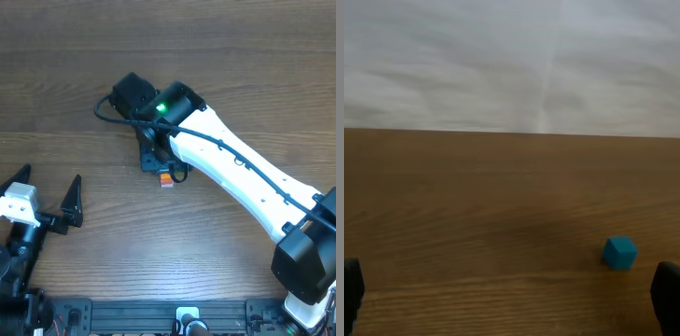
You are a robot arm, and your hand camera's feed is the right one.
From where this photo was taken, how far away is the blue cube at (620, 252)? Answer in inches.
13
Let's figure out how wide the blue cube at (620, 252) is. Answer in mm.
39
